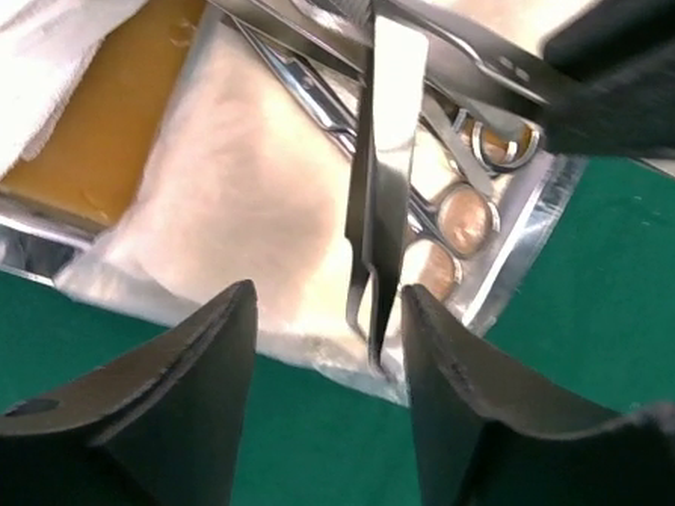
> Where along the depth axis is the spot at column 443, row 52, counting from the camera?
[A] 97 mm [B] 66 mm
A
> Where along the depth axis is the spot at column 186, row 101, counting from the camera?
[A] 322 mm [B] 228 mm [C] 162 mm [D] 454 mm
C
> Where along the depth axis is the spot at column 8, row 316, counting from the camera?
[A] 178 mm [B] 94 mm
A
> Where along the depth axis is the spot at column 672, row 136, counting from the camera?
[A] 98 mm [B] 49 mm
A
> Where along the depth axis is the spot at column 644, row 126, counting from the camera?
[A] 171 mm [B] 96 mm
B
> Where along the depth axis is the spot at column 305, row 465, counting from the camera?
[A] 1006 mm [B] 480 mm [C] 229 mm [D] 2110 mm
C
